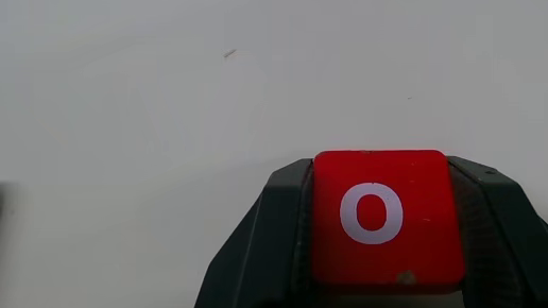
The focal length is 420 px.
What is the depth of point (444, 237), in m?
0.083
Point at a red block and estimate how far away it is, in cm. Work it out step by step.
Location: (386, 234)
Edges: (388, 151), (388, 292)
Span in the image = 292 - 151 = 141 px
Real span: about 3.0 cm
Distance from the camera = focal length * real span / span in the image = 420 * 3.0 / 141 = 8.9 cm
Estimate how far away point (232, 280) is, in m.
0.062
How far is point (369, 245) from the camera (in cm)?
8.3
